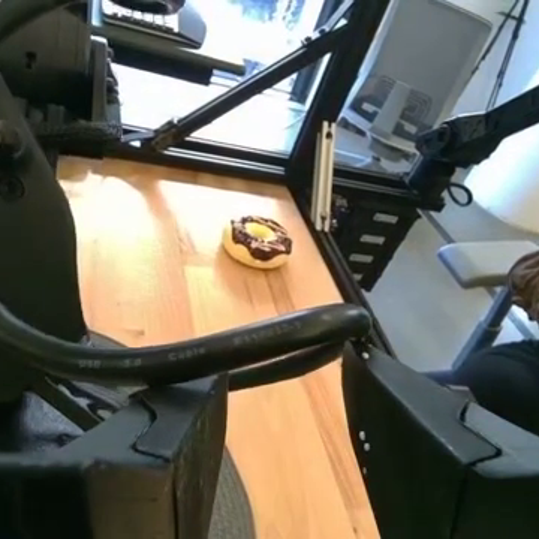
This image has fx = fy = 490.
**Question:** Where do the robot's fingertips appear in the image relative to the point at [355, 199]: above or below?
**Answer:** below

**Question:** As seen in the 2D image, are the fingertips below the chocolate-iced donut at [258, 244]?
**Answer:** yes

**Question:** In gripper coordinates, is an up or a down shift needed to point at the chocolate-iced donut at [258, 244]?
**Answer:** down

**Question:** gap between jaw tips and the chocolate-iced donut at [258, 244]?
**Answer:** 44.5 centimeters

